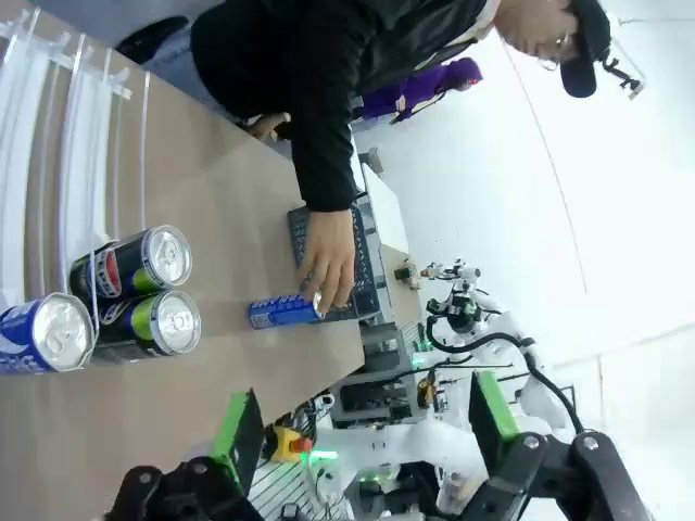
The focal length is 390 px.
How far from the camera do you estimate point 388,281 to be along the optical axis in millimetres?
2570

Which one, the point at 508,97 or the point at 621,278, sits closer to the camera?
the point at 621,278

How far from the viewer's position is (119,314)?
310 millimetres

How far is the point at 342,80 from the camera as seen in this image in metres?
0.584

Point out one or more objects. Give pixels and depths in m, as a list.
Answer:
- dispenser cans (122, 268): 0.308 m
- blue can (283, 310): 0.657 m

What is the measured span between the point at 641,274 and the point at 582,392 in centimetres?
140.1

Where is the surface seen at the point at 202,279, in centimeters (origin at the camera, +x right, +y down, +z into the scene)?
(-22.4, 1.9, 57.9)

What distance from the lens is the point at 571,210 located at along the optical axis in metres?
3.702

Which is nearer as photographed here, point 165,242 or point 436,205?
point 165,242

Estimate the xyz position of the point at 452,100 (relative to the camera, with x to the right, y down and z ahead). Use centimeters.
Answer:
(119.9, -191.8, 417.1)

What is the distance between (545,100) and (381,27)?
415.3 cm

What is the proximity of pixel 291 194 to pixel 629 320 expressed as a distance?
3994 millimetres

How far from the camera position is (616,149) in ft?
11.516

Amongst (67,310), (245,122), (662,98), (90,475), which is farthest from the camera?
(662,98)

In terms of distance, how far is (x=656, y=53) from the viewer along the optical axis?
10.586 ft

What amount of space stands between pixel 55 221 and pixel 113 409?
215 millimetres

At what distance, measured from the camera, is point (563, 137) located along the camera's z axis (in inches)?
147.10

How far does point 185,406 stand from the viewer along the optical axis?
47.8 cm
